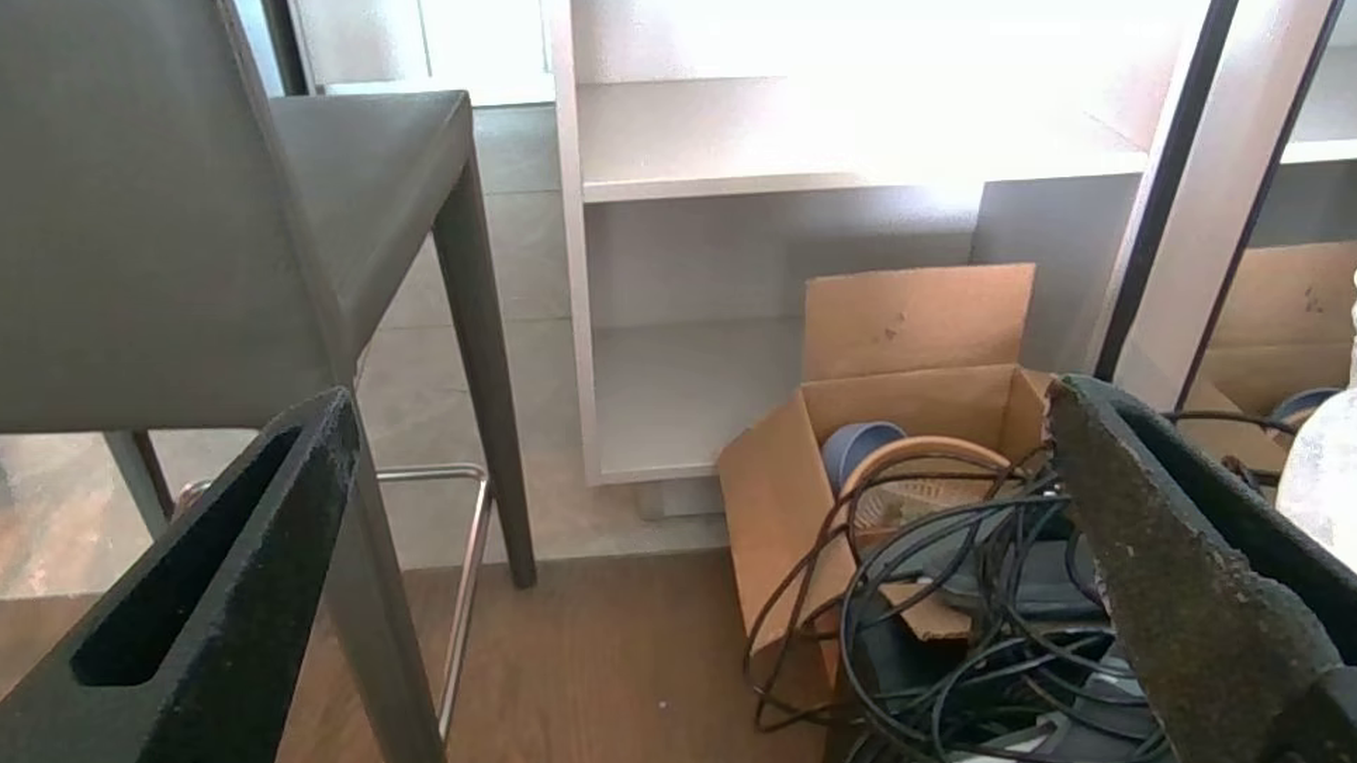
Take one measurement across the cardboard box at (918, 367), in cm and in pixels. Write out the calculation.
Physical size: about 35.7 cm
Edge pixels: (722, 492), (1028, 297)
Size in the image = sqrt((1028 - 722)^2 + (492 - 297)^2) = 363 px
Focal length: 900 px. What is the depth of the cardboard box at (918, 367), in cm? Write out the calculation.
Distance = focal length * physical size / size in the image = 900 * 35.7 / 363 = 88.5 cm
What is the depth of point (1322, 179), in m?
0.90
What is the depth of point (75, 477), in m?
1.21
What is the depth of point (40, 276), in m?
0.36
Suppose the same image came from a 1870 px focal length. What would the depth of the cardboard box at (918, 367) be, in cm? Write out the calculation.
Distance = focal length * physical size / size in the image = 1870 * 35.7 / 363 = 183.9 cm
